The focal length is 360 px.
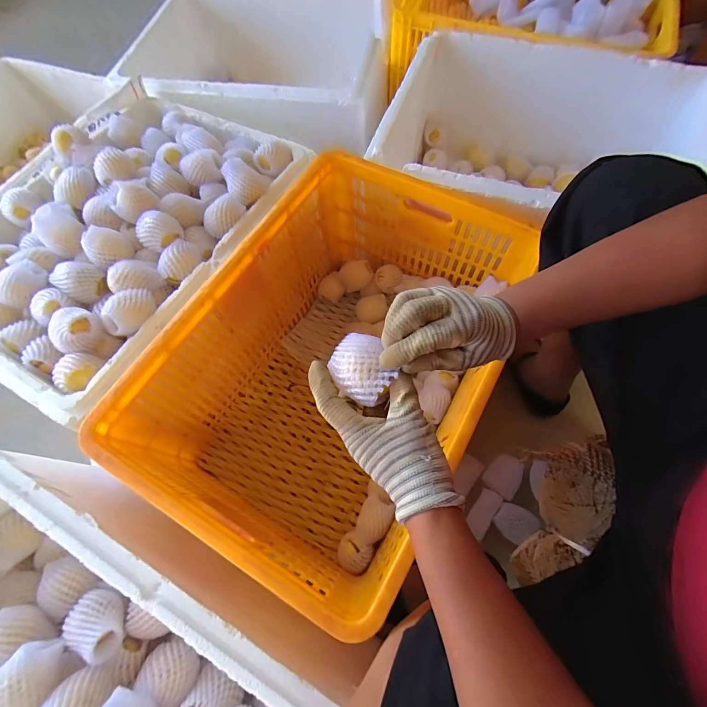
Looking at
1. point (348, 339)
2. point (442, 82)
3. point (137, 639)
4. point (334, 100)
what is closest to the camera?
point (348, 339)

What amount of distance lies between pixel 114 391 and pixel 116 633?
0.28 meters

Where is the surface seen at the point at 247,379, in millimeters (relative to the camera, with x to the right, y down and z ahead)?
(-214, 53, 731)

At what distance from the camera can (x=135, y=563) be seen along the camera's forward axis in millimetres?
392

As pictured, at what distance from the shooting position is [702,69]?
2.267 ft

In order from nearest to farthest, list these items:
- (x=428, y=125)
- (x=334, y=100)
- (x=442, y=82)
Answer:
(x=334, y=100) → (x=442, y=82) → (x=428, y=125)

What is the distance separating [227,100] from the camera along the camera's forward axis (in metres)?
0.75

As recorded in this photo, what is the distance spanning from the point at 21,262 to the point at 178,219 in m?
0.23

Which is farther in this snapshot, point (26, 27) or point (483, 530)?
point (26, 27)

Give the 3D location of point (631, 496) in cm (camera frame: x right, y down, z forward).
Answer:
(31.2, 16.0, 40.4)

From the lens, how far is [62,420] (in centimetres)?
45.6

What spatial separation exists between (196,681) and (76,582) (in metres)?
0.19

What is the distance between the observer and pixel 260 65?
1.07 meters

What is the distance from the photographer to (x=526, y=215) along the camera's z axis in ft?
1.85

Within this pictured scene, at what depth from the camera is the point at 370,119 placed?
100.6 cm

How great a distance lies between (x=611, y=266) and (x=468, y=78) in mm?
710

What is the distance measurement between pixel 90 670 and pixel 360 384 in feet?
1.46

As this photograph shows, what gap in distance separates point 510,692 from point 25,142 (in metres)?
1.49

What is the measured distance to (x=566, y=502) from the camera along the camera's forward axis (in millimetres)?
489

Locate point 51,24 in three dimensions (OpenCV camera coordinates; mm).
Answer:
(-1215, -1324, 1451)

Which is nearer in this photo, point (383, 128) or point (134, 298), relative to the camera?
point (134, 298)

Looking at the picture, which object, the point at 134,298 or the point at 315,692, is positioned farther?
the point at 134,298

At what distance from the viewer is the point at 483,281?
66.3 cm
